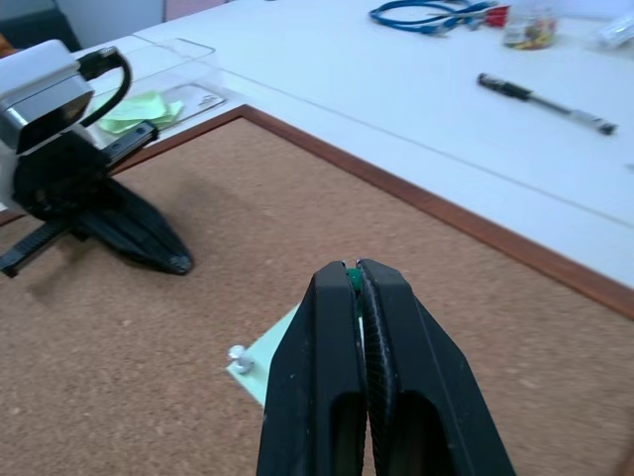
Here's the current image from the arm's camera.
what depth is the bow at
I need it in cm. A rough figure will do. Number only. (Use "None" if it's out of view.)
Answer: None
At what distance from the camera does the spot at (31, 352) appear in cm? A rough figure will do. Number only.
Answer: 20
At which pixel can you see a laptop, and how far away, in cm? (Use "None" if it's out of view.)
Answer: None
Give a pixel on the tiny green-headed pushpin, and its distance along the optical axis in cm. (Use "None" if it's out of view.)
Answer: (351, 279), 9 cm
